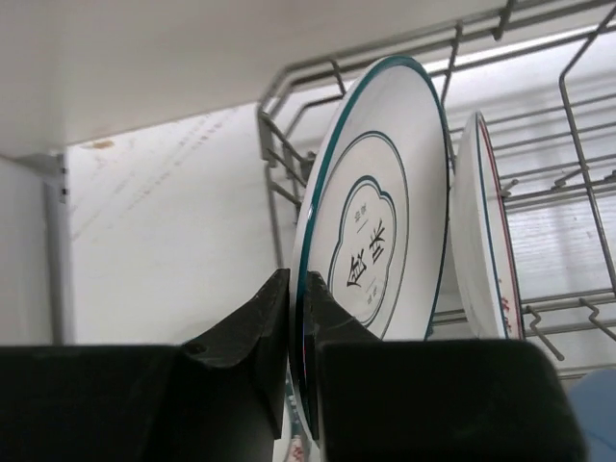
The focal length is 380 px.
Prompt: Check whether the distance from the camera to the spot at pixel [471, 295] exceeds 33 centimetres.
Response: Nope

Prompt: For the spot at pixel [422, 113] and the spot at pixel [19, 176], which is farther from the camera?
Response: The spot at pixel [19, 176]

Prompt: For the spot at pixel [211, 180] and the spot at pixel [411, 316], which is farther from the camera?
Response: The spot at pixel [211, 180]

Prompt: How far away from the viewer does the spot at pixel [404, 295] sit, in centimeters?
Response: 24.6 centimetres

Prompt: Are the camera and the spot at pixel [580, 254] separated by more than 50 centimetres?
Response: Nope

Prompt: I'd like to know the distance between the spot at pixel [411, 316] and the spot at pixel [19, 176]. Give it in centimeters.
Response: 59.2 centimetres

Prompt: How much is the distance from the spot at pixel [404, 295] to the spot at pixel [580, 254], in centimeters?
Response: 22.6 centimetres

